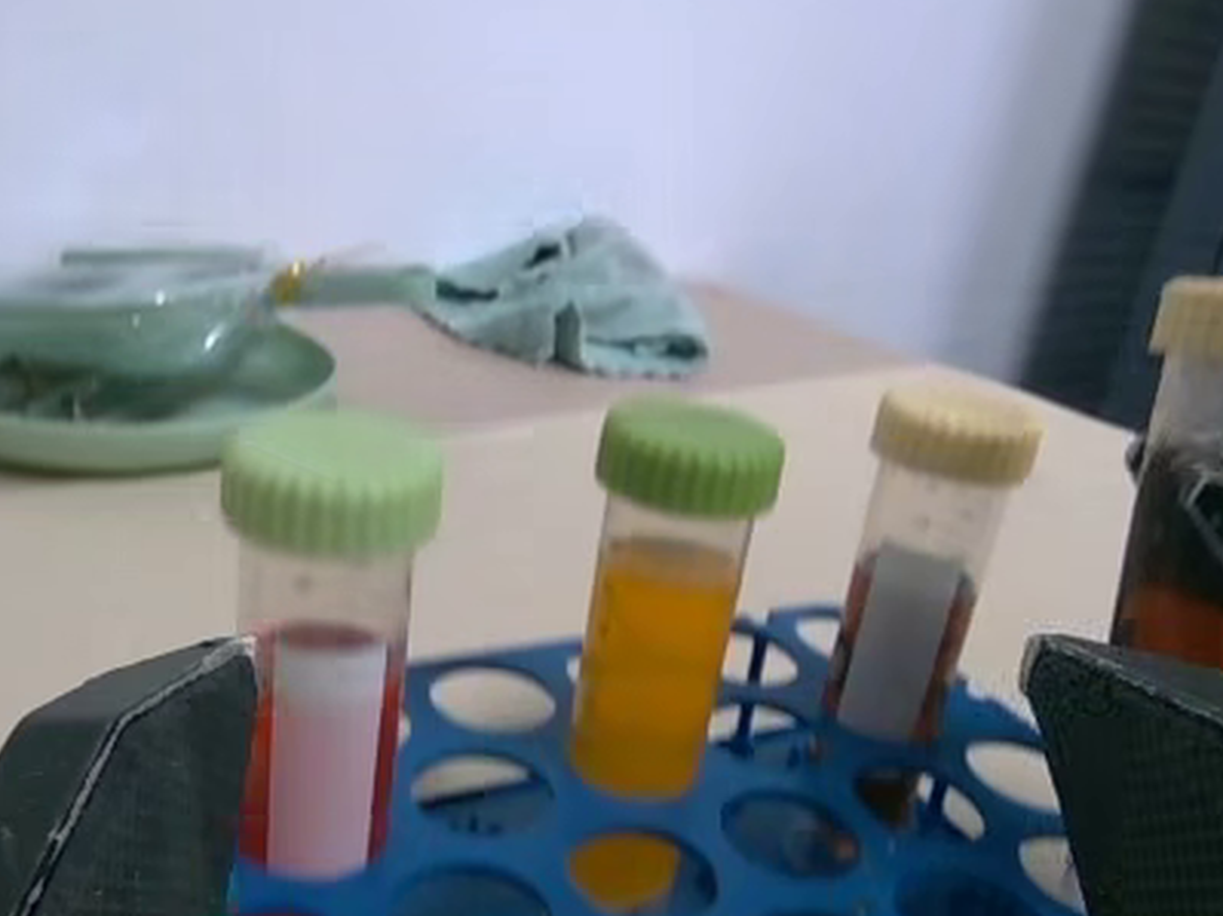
The real-world width of the green cap at (338,485) is close to 0.032 m.
The green cap at (338,485) sits 0.173 m from the camera.
